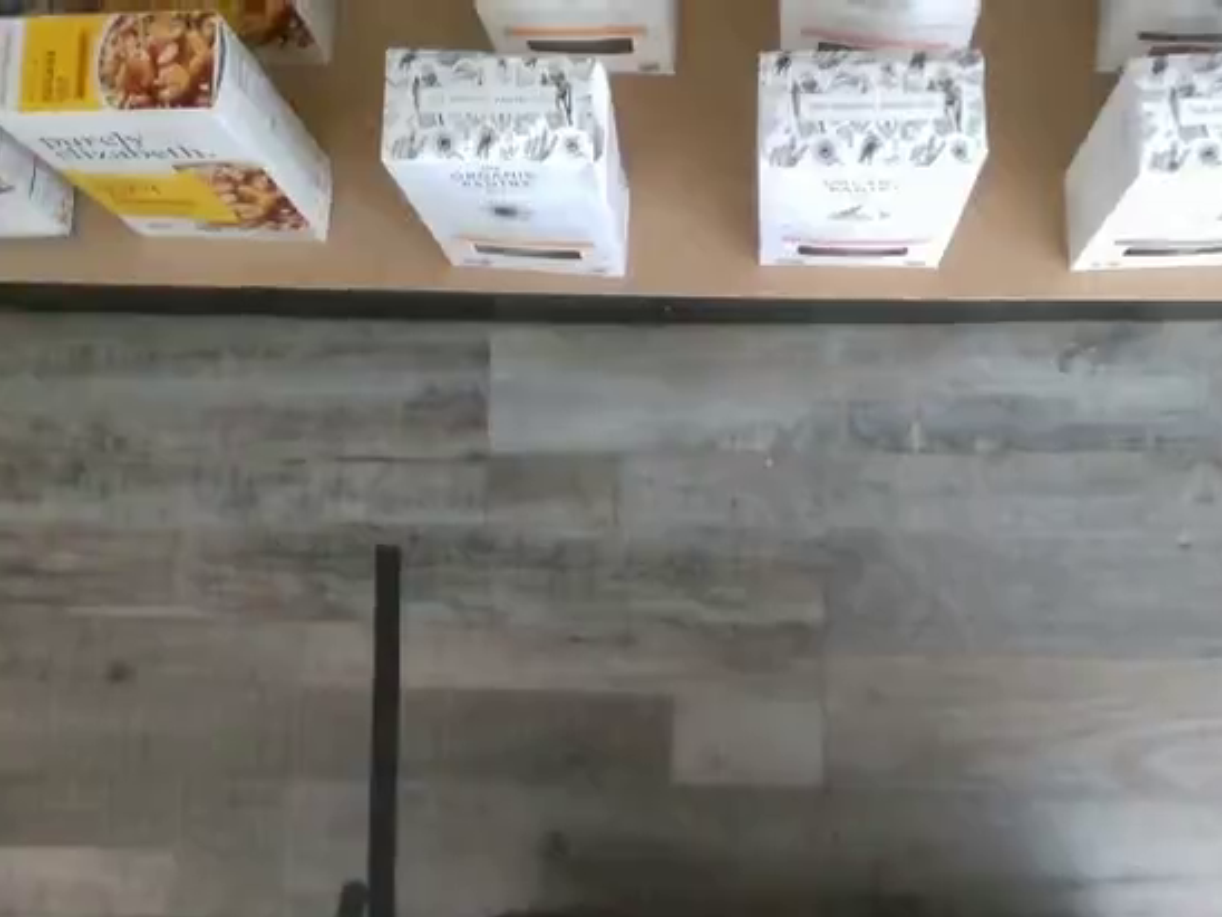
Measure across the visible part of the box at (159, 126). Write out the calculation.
Actual size: about 17.0 cm
Opposite edges: (3, 126), (299, 126)
Apparent size = 299 - 3 = 296 px
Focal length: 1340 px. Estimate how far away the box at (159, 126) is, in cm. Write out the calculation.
Depth = focal length * actual size / apparent size = 1340 * 17.0 / 296 = 77.0 cm
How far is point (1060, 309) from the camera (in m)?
0.915
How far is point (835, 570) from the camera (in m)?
0.947
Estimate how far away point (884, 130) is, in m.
0.722
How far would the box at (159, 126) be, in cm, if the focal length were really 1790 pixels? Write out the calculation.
Depth = focal length * actual size / apparent size = 1790 * 17.0 / 296 = 102.8 cm
